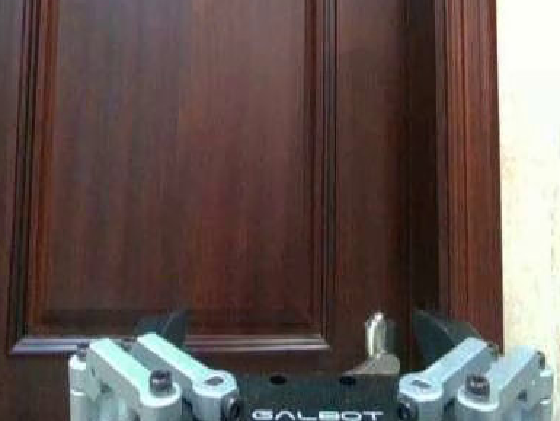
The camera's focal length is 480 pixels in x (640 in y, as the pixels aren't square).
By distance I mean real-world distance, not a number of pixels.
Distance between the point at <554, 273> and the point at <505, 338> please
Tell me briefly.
92 mm
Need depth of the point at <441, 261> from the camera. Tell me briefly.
It's 594 mm away.
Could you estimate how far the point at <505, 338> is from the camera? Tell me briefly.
Estimated at 602 mm.
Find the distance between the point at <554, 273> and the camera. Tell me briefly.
That's 611 mm.
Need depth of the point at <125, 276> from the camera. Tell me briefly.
The depth is 647 mm.
